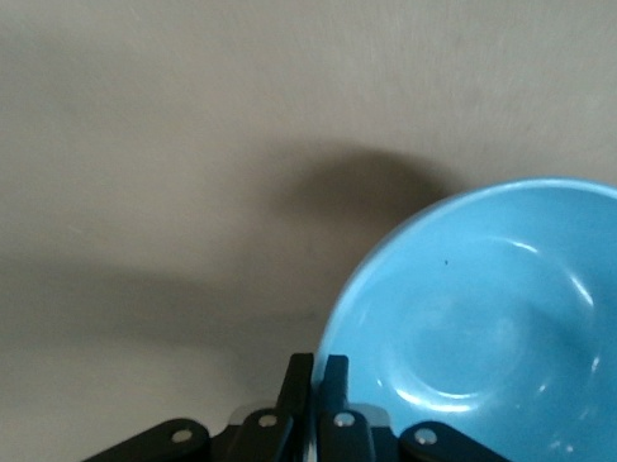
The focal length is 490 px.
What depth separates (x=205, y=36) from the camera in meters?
0.168

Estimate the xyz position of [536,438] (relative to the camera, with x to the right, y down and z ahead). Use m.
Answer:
(0.086, 0.079, 0.181)

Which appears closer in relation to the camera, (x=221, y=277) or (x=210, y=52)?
(x=210, y=52)

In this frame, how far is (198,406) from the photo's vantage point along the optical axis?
0.214 m

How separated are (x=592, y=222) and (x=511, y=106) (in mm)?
62

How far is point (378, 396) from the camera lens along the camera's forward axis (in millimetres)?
184

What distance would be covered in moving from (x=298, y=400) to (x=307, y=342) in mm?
79

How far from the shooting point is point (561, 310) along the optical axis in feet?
0.589

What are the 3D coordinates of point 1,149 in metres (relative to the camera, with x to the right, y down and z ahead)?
(-0.101, -0.027, 0.170)

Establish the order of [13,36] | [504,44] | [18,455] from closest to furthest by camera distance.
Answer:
[13,36]
[504,44]
[18,455]

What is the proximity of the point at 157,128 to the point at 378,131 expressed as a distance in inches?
3.16

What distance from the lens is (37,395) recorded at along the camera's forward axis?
7.89 inches

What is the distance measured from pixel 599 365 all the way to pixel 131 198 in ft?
0.601

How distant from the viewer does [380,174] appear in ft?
0.631

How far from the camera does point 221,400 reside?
21.4cm

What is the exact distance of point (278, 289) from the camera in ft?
0.662

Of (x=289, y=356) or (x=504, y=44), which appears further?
(x=289, y=356)

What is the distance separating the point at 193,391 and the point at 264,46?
0.464 ft

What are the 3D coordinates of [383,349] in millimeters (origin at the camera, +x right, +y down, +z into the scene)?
(28, 45, 184)

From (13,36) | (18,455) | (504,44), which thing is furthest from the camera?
(18,455)

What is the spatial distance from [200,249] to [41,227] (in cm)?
5.5

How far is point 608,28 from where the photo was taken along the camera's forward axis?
0.187 m

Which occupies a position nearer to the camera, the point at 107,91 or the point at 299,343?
the point at 107,91
